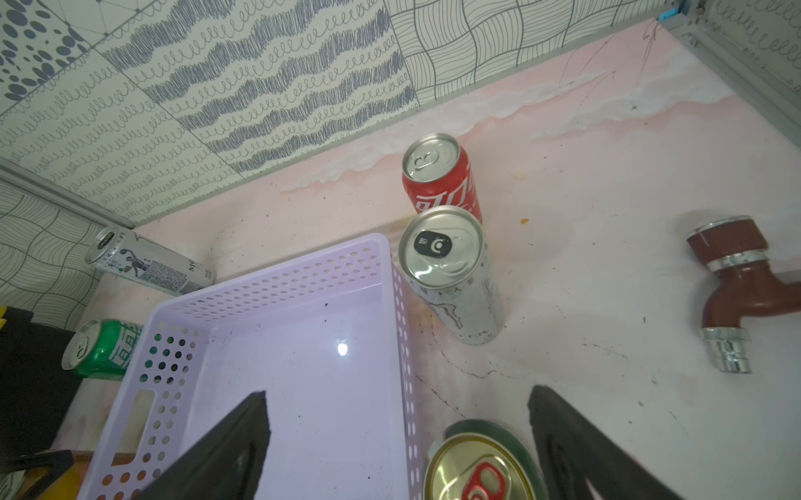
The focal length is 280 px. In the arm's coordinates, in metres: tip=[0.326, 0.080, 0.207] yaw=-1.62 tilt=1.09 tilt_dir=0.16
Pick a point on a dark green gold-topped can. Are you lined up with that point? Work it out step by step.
Dark green gold-topped can: pixel (481, 467)
Spot straight below the gripper: (452, 422)
Offset right in the picture: about 0.015 m
Offset up in the picture: about -0.018 m
Picture right, in the arm's axes = (cos(yaw), sin(yaw)) = (cos(-1.62), sin(-1.62)) = (-0.049, -0.999)
Picture up, in the arm's axes = (-sin(yaw), cos(yaw)) = (0.999, -0.049)
Move = offset right * picture right + offset up * picture up = 0.015 * (-0.049, -0.999) + (-0.018) * (0.999, -0.049) = (-0.019, -0.014) m
New position = tip + move = (0.326, 0.080) + (-0.019, -0.014) = (0.307, 0.066) m
Length of the move = sqrt((-0.019)^2 + (-0.014)^2) = 0.024 m
Lined up (within 0.02 m)? 0.024 >= 0.02, so no
